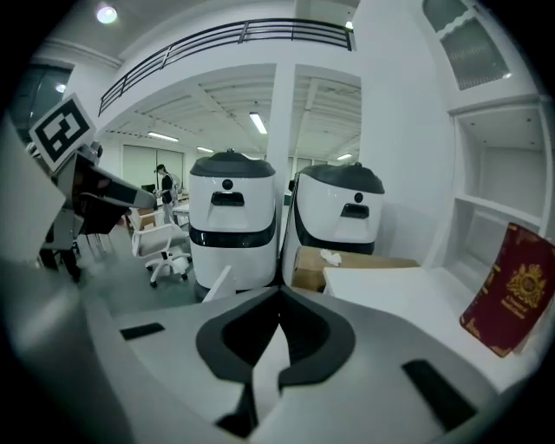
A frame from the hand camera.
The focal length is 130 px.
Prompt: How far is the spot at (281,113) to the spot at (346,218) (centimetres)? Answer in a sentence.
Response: They're about 126.9 cm apart.

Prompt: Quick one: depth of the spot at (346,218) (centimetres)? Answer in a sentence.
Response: That's 64.7 cm.

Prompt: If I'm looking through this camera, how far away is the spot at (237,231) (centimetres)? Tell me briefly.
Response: 69.3 cm from the camera.

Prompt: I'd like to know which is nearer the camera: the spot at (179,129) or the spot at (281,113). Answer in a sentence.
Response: The spot at (281,113) is closer.

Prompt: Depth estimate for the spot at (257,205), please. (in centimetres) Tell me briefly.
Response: Approximately 69.1 cm.

